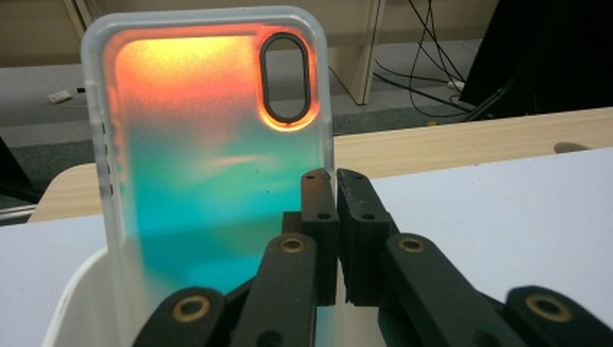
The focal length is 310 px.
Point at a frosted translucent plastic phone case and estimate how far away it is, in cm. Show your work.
Pixel: (203, 161)
Opposite edges: (97, 165), (331, 148)
Size in pixels = sqrt((331 - 97)^2 + (165 - 148)^2) = 235 px
Actual size: about 9.4 cm
Distance from the camera = focal length * actual size / size in pixels = 310 * 9.4 / 235 = 12.4 cm
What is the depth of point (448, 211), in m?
0.257
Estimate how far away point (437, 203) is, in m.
0.264
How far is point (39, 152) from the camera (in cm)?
124.1
